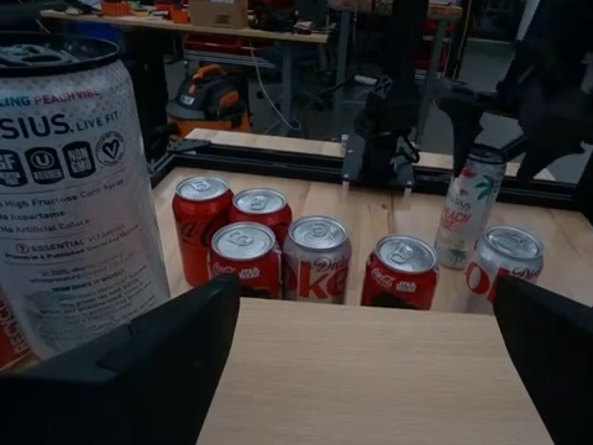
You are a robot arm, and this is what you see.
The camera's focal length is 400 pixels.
The distance from the fingertips to the big white can marked Celsius at (37, 197) is 10 centimetres.
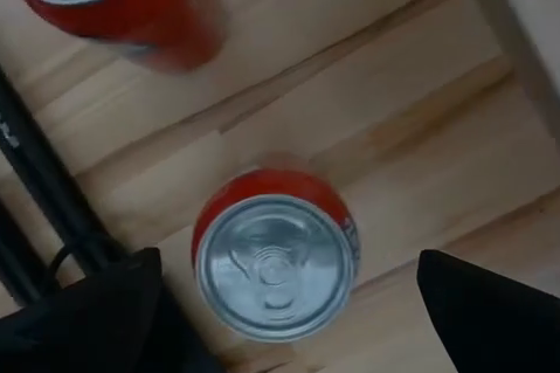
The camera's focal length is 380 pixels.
The distance from the fingertips to the upright red can at (274, 267) is 3 centimetres.
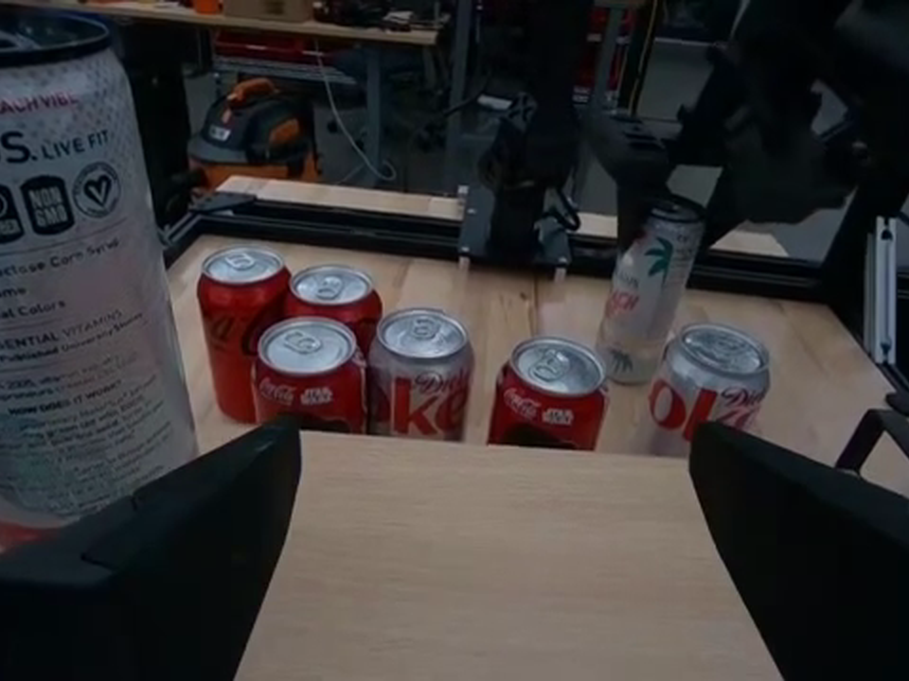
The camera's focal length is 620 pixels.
The distance from the fingertips to the white can is 10 centimetres.
